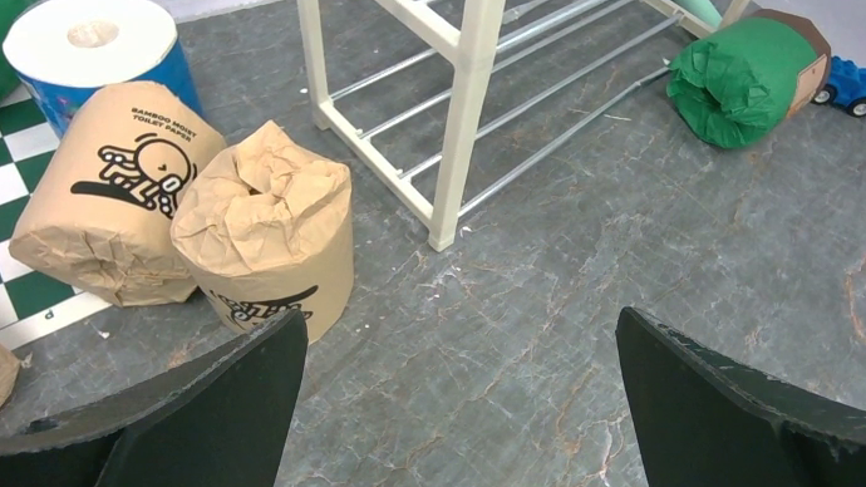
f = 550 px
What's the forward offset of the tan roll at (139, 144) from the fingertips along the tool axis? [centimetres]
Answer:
19.5
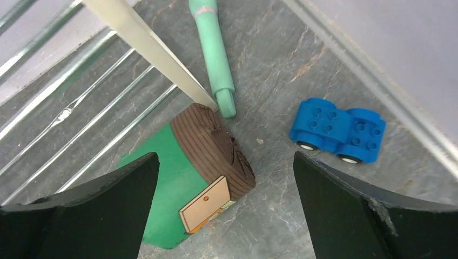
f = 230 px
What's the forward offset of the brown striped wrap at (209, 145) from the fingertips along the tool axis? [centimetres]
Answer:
4.3
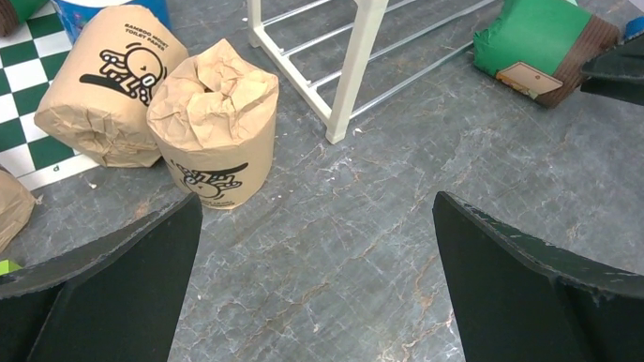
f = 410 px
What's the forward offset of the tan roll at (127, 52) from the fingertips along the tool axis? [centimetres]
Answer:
21.5
